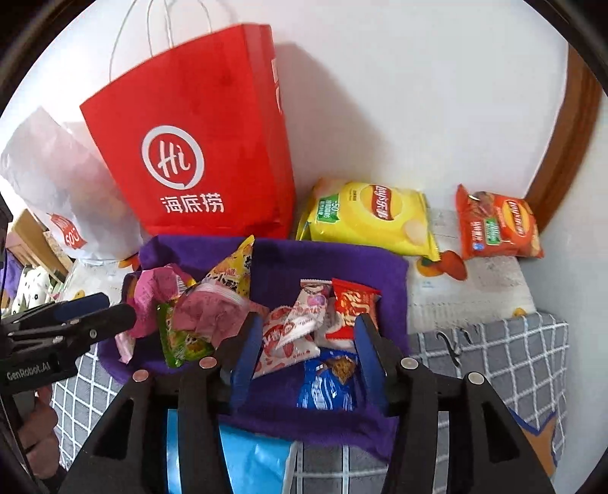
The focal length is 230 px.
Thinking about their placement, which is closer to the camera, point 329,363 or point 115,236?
point 329,363

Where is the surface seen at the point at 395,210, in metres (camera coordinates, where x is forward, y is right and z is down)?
(0.289, 0.114, -0.063)

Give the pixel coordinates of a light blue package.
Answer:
(250, 456)

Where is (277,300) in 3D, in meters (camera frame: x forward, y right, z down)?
(0.260, -0.035, 0.048)

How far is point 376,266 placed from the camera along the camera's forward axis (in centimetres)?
24.9

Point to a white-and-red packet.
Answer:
(292, 334)

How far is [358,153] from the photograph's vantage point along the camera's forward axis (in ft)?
0.988

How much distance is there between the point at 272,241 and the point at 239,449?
21.9 centimetres

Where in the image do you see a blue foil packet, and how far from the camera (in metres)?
[330,380], 0.185 metres

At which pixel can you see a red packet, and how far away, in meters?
[351,304], 0.214 meters

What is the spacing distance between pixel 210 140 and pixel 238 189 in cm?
6.2

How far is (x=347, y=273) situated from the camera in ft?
0.859

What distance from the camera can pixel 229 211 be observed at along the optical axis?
254 mm

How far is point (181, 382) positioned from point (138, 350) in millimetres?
219

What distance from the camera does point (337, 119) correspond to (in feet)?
0.863

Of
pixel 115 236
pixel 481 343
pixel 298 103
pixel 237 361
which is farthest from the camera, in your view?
pixel 115 236

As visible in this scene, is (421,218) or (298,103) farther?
(421,218)

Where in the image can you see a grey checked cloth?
[494,353]

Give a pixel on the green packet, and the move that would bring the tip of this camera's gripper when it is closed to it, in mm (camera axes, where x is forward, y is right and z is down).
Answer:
[178, 342], offset (55, -123, 42)

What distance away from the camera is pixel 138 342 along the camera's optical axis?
0.207 metres

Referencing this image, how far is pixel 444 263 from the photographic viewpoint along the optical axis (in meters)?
0.285

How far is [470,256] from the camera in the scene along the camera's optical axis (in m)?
0.281

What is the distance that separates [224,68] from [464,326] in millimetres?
343
